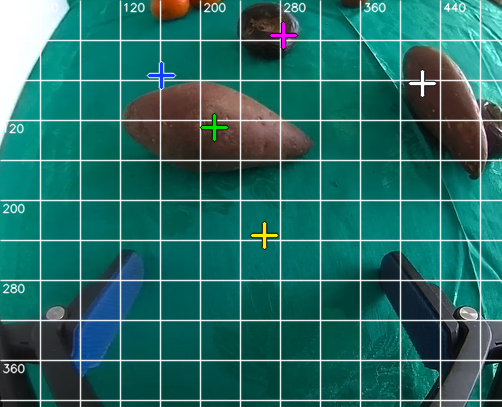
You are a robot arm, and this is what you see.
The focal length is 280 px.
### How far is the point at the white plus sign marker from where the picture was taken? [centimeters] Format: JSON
{"answer_cm": 13}

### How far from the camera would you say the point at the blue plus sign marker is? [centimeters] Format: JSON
{"answer_cm": 17}

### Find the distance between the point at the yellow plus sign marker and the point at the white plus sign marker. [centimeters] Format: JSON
{"answer_cm": 12}

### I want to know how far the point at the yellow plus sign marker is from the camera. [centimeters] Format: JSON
{"answer_cm": 12}

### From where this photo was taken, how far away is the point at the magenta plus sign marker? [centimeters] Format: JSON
{"answer_cm": 16}

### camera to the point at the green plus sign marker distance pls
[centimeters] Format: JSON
{"answer_cm": 11}

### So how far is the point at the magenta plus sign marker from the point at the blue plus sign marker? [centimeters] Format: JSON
{"answer_cm": 8}

